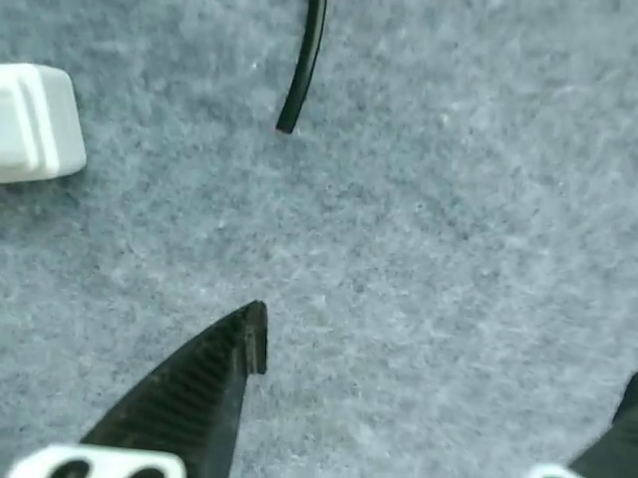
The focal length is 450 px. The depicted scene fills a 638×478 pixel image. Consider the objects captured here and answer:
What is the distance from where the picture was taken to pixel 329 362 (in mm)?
159

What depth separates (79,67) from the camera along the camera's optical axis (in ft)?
0.459

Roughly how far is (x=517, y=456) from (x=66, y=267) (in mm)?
173

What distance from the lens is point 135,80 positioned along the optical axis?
0.140 metres

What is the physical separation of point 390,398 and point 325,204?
0.074m

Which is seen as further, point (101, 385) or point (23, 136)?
point (101, 385)

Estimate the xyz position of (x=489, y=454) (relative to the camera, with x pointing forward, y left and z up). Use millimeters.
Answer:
(167, -65, -81)

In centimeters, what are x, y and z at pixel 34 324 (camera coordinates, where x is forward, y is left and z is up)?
(15.6, 9.5, -3.1)

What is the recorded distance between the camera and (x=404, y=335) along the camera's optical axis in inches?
6.18

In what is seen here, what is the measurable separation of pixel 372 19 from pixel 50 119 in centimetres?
9.8

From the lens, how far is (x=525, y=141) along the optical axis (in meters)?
0.144

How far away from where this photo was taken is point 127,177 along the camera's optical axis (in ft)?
0.478

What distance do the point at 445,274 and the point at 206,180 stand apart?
0.085 meters

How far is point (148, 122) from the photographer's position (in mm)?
143

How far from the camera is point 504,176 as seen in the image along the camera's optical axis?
146mm

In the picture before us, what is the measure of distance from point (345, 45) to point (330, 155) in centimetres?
3.3

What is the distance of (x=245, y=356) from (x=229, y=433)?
0.021 m

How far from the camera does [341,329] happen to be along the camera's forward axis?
156 millimetres

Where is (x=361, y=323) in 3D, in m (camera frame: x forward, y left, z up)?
(0.156, -0.017, -0.030)
